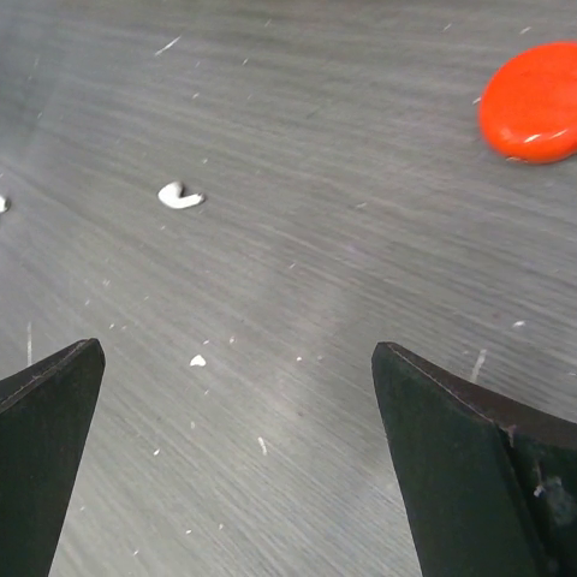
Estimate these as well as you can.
Prompt: Is the gripper currently to the right of the orange disc, so that it must move left? (Y/N)
Response: N.

Prompt: How far in front of the tool tip does the orange disc sit along the gripper's axis, ignoring sideways offset in cm?
Response: 10 cm.

